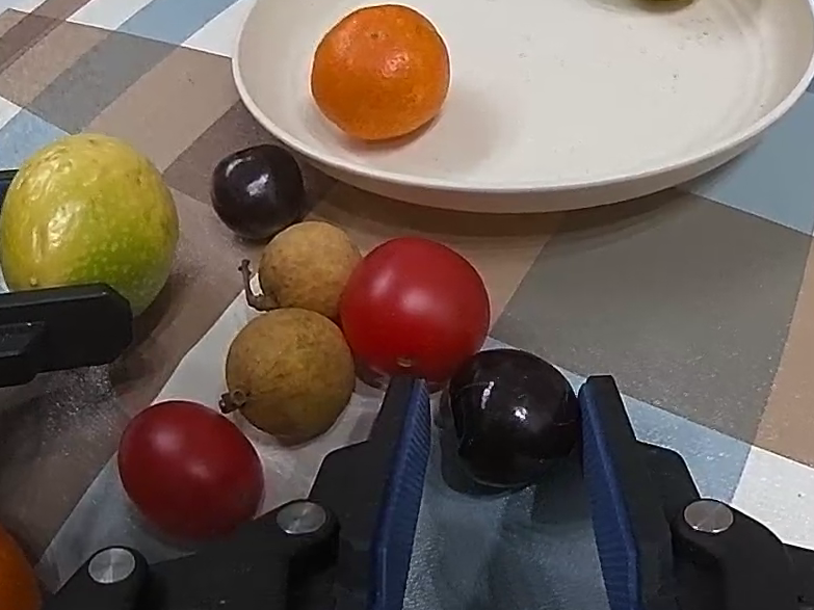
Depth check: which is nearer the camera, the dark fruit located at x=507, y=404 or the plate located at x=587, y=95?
The nearer one is the dark fruit.
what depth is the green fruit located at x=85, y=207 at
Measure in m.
It's about 0.12 metres away.
